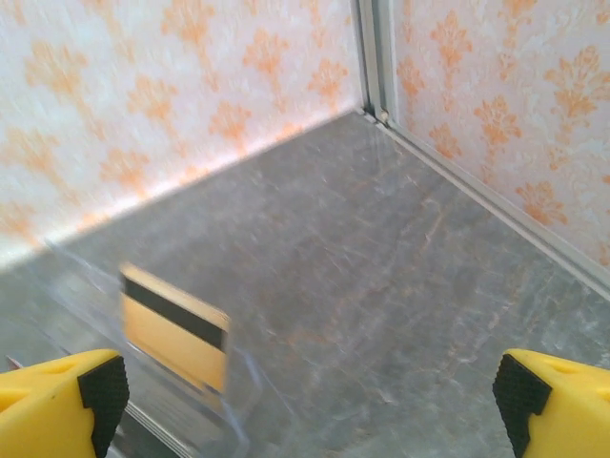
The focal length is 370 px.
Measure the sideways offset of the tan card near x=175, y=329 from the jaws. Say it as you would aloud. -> three inches to the left
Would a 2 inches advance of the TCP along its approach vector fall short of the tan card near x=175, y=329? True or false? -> true
